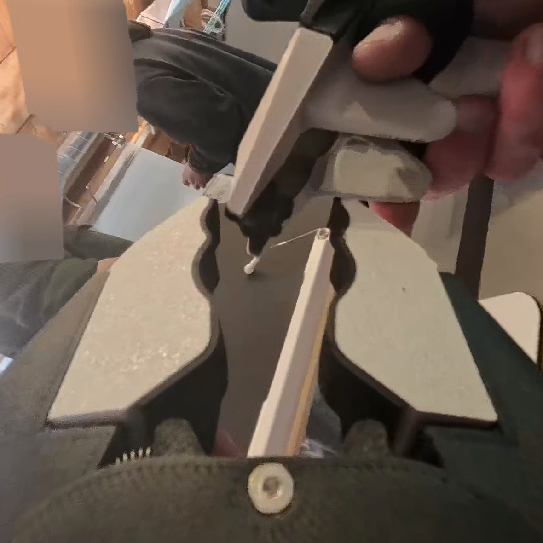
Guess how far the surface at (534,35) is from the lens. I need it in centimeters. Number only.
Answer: 11.6
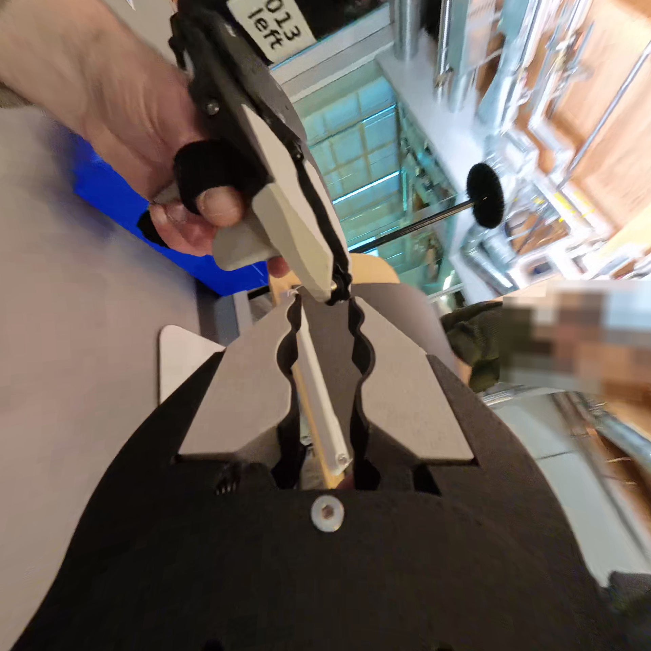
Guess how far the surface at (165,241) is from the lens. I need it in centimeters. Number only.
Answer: 18.3
